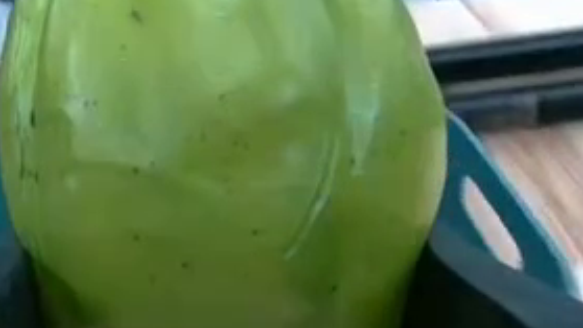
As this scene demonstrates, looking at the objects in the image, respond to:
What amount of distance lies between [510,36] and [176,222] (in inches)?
16.44

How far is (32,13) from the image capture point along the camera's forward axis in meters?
0.089

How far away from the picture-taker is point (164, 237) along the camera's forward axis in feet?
0.278

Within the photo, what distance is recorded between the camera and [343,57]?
92 mm

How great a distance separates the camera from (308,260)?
8.9 cm

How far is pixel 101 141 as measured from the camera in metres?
0.083

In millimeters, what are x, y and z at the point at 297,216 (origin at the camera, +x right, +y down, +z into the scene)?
(0, 6, 88)

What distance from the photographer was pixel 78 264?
0.284 feet

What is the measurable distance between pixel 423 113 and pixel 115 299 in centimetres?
4.9

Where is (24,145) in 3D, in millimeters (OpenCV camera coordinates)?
(-36, -2, 87)

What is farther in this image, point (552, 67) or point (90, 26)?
point (552, 67)

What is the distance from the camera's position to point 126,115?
0.273 ft

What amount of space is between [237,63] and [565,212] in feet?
1.021

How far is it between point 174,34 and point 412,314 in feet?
0.171

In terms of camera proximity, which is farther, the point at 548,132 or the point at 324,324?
the point at 548,132

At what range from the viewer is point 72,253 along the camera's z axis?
8.6cm

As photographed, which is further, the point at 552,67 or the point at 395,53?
the point at 552,67

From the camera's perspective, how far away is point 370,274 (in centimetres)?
9.5

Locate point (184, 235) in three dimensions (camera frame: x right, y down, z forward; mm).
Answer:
(-14, 9, 85)

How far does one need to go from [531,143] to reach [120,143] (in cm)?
35.9
